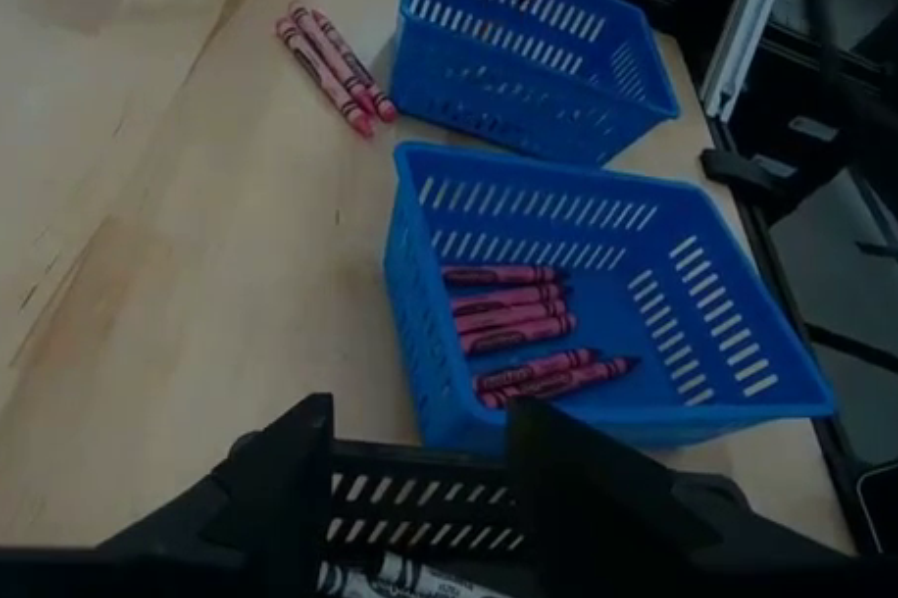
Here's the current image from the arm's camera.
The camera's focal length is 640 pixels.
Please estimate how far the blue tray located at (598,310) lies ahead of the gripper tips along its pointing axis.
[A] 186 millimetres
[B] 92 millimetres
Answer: A
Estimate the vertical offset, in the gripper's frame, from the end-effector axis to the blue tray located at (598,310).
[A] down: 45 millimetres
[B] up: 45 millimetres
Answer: A
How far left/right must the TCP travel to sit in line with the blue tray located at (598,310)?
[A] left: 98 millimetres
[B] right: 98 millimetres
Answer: B
